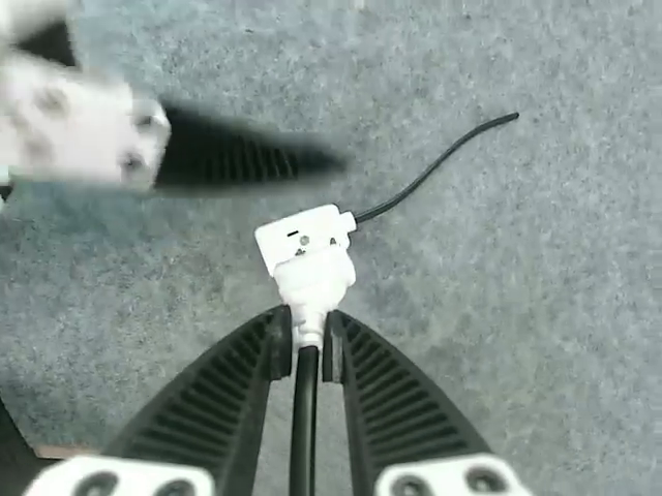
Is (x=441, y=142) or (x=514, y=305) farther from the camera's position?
(x=514, y=305)

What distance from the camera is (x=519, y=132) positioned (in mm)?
307

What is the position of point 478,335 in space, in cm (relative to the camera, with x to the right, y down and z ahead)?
(9.2, 5.8, 31.3)

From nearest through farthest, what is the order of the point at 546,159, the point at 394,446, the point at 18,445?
the point at 394,446 → the point at 18,445 → the point at 546,159

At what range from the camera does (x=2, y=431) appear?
0.254m

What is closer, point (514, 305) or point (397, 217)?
point (397, 217)

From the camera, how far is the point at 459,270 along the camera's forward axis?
1.003 feet

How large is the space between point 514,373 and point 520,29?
228mm

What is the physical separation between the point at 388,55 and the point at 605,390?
0.280 m

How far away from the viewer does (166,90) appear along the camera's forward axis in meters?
0.258

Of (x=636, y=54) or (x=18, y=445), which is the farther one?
(x=636, y=54)

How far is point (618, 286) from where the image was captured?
33.5cm

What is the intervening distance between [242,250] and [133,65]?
116 mm

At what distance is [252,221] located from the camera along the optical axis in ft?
0.901

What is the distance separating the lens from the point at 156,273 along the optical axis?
10.45 inches

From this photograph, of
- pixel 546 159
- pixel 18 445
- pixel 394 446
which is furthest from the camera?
pixel 546 159

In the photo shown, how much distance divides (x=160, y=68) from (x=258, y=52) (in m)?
0.054

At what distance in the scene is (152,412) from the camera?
8.8 centimetres

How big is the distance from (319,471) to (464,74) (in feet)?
0.878

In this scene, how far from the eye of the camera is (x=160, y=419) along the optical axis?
0.087m

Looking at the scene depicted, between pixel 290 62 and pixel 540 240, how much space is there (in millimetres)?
200

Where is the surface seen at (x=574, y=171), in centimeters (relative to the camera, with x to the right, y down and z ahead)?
(15.9, -5.3, 31.9)

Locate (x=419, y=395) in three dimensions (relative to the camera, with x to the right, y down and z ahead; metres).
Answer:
(0.016, 0.031, 0.098)
